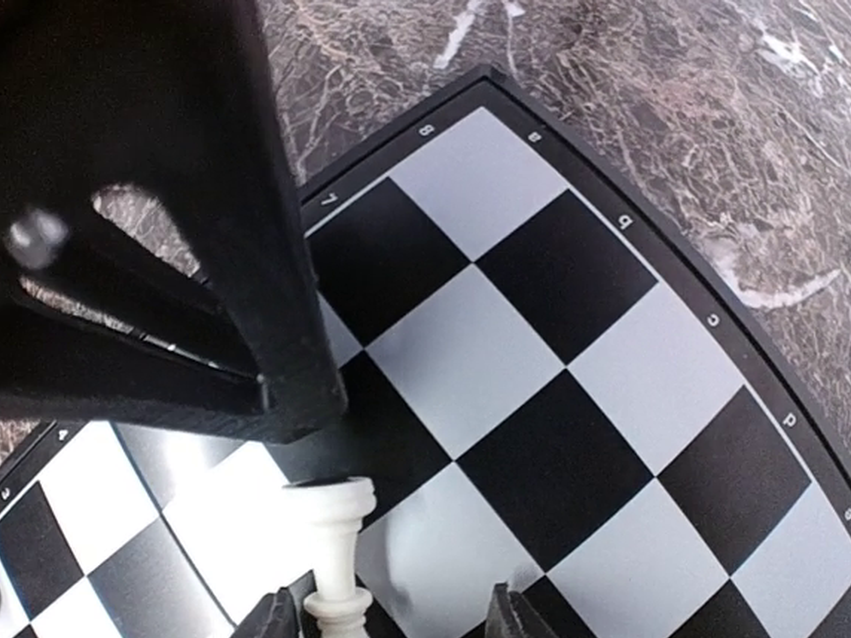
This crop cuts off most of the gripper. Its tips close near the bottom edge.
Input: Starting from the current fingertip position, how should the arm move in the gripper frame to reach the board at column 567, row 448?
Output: Right by 3.7 cm, up by 2.6 cm, forward by 2.2 cm.
